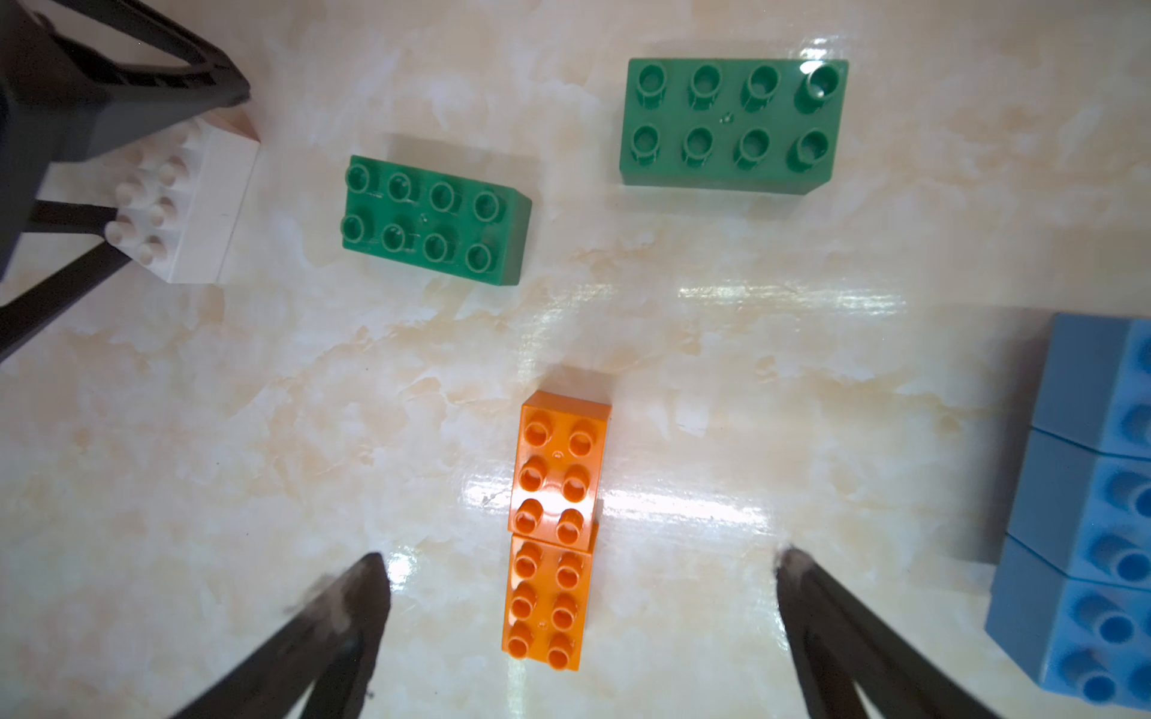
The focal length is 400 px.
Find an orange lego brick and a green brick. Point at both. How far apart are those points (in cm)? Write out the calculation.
Orange lego brick: pixel (549, 573), depth ≈ 15.2 cm
Green brick: pixel (725, 123), depth ≈ 12.5 cm
Offset across the image ≈ 15.4 cm
Depth offset = 15.2 − 12.5 = 2.7 cm
Distance = √(offset across the image² + depth offset²) = √(15.4² + 2.7²) = 15.6 cm
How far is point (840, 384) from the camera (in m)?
0.146
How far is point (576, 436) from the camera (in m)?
0.143
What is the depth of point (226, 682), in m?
0.062
